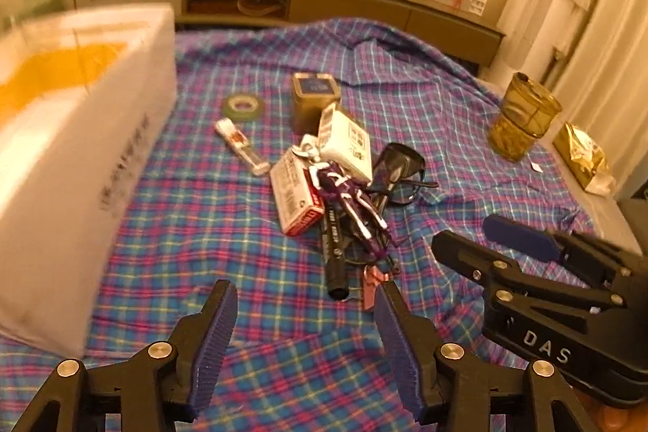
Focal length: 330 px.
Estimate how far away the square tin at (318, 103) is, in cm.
33.0
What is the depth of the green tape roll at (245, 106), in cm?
36.9
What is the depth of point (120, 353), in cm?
17.0
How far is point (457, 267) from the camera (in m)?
0.16
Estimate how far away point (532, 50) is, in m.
1.31
